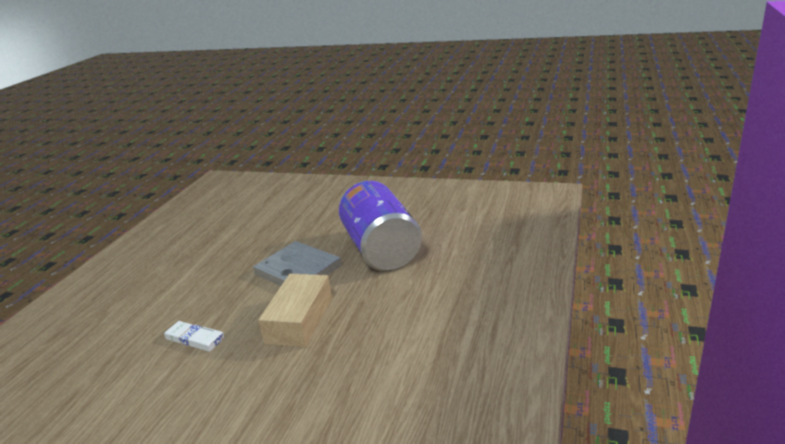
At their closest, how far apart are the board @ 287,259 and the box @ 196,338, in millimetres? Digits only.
97
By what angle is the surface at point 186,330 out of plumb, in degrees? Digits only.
90
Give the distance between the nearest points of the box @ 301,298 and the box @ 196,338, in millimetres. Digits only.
47
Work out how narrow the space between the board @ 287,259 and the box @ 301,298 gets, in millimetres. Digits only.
4
